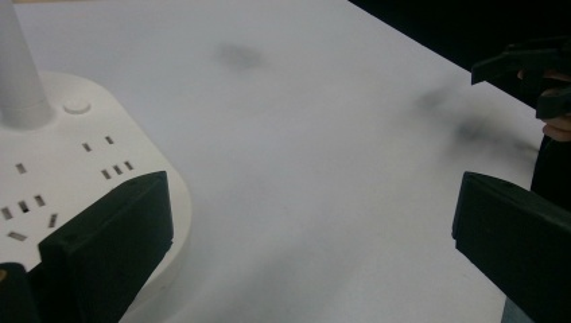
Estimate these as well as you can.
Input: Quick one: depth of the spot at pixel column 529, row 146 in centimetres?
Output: 41.0 centimeters
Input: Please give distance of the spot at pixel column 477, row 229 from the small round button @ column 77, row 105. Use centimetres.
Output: 22.1 centimeters
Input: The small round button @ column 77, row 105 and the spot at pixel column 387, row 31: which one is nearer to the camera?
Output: The small round button @ column 77, row 105
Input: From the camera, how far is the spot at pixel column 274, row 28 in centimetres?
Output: 42.1 centimeters
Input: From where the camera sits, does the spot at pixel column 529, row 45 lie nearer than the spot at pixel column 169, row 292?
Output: No
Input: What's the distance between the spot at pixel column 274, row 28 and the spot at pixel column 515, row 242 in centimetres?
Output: 41.7 centimeters
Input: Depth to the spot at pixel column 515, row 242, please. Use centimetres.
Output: 6.9 centimeters
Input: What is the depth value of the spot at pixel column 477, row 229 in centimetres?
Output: 7.8 centimeters
